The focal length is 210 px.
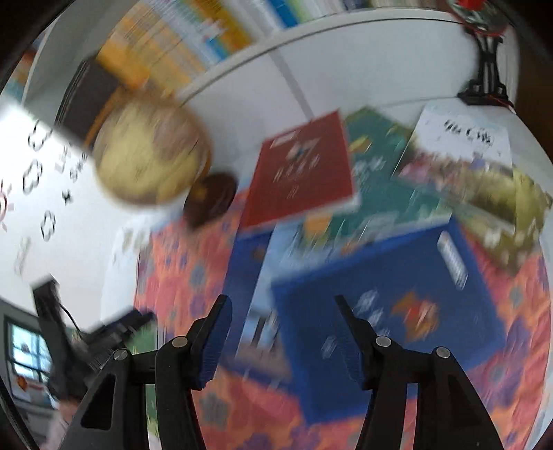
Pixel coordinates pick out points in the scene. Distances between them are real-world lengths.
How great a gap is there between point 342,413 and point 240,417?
0.134 meters

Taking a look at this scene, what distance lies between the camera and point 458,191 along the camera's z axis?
0.560ft

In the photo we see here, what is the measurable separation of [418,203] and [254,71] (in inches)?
12.13

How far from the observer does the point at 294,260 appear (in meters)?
0.244

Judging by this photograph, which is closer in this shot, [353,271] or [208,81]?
[353,271]

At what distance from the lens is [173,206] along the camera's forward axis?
18.84 inches

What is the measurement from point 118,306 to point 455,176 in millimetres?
777

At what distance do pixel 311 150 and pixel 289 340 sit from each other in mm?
262

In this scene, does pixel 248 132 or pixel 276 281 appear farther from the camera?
pixel 248 132

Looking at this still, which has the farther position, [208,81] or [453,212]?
[208,81]

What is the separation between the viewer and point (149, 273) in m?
0.399

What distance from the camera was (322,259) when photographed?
0.751 feet

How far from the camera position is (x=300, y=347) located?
0.647ft

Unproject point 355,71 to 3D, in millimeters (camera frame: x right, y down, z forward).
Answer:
(125, -283, 245)

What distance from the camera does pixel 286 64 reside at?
0.804ft

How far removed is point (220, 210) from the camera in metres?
0.363

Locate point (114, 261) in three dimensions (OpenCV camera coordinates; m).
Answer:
(-0.582, 0.057, 0.589)

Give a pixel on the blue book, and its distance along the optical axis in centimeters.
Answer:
[391,305], 17.8 centimeters
